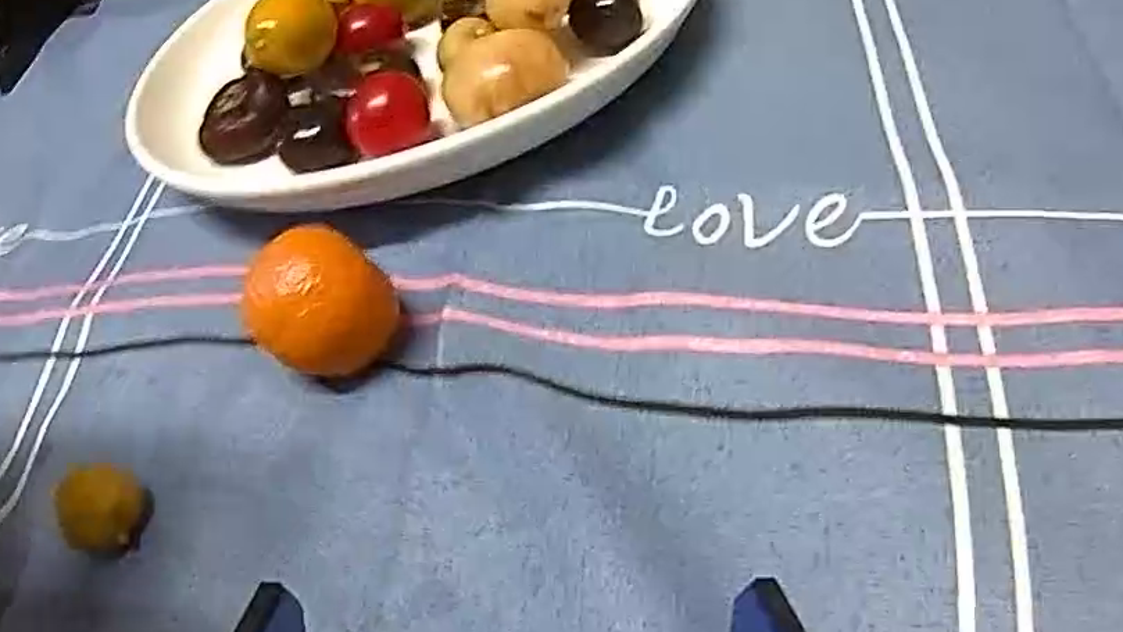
**Does the width of the orange seen at (321, 304) exceed 90 millimetres? Reply YES or NO.**
NO.

**What's the spatial distance between the orange seen at (321, 304) and the yellow-green fruit seen at (104, 504) in mm? Digits only.**
87

